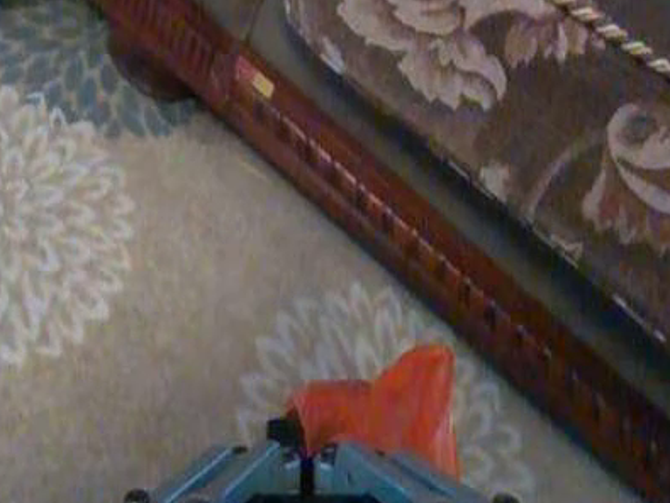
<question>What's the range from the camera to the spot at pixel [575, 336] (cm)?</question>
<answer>around 73.0 cm</answer>
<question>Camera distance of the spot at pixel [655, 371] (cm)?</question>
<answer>around 71.0 cm</answer>
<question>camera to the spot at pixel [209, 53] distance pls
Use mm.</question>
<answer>around 717 mm</answer>
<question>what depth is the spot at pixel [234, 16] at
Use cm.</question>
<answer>around 68.8 cm</answer>
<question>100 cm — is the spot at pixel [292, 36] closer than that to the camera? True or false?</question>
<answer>true</answer>
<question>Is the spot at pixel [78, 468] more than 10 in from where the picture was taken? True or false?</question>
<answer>true</answer>
